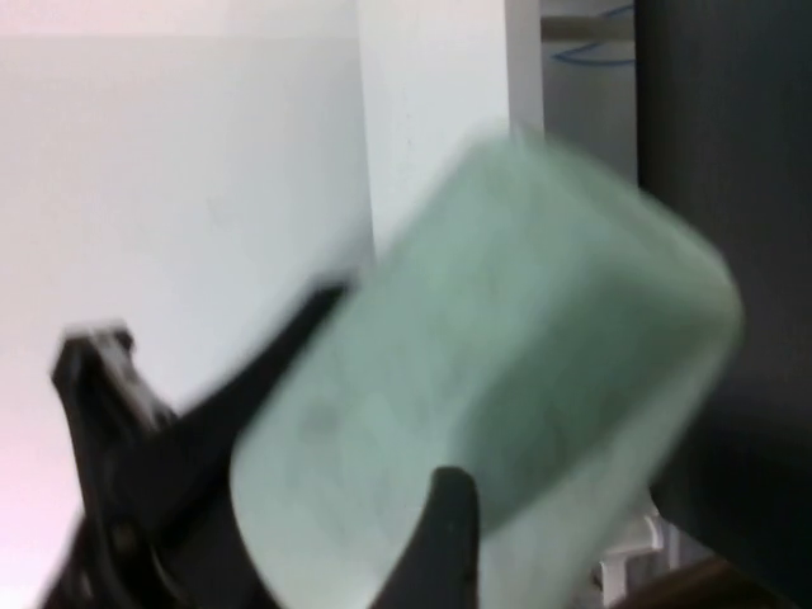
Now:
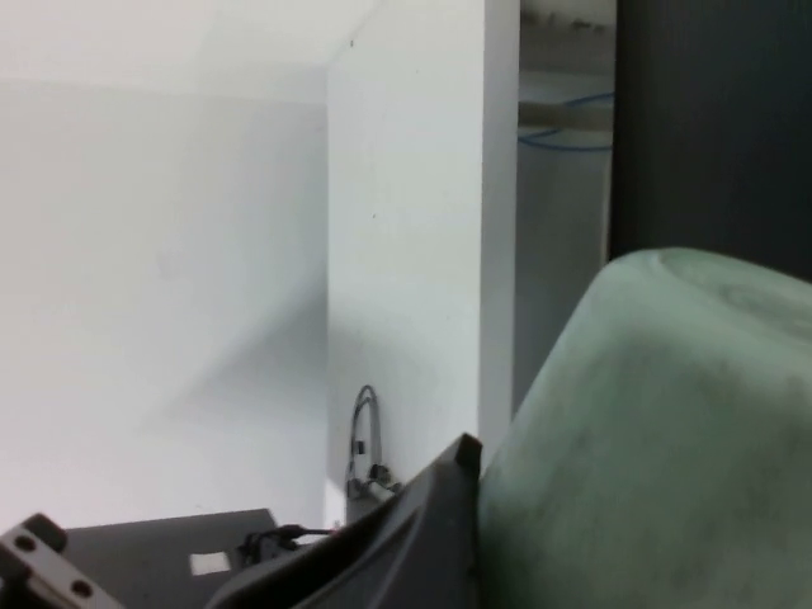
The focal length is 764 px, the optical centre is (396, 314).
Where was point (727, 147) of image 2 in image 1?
[751, 38]
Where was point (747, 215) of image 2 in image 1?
[773, 102]
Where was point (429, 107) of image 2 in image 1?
[463, 30]
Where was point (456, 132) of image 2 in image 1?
[490, 52]
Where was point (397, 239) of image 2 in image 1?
[442, 165]
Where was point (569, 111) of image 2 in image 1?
[605, 22]
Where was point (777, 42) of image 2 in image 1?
out of view
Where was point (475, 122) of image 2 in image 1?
[507, 39]
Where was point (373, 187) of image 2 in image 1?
[417, 117]
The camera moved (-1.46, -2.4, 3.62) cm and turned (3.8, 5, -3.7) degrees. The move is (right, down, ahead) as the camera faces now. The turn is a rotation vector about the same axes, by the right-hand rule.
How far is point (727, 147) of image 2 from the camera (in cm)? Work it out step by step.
Match in image 1: (751, 38)
Lens distortion: small
Corrected for the turn = (751, 38) rotated by (-3.8, -5, 3.7) degrees = (681, 123)
Disparity in x = 681 − 727 = -46 px
Pixels from centre = 681 − 396 = 285 px
Depth = (focal length × move right − pixels from centre × move ahead) / disparity = (764 × (-1.46) − 285 × 3.62) / (-46) = (-1115.44 − 1031.7) / (-46) = -2147.14 / (-46) = 46.7 cm
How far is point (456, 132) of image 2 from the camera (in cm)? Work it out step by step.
Match in image 1: (490, 52)
Lens distortion: small
Corrected for the turn = (490, 52) rotated by (-3.8, -5, 3.7) degrees = (436, 113)
Disparity in x = 436 − 456 = -20 px
Pixels from centre = 436 − 396 = 40 px
Depth = (focal length × move right − pixels from centre × move ahead) / disparity = (764 × (-1.46) − 40 × 3.62) / (-20) = (-1115.44 − 144.8) / (-20) = -1260.24 / (-20) = 63.0 cm
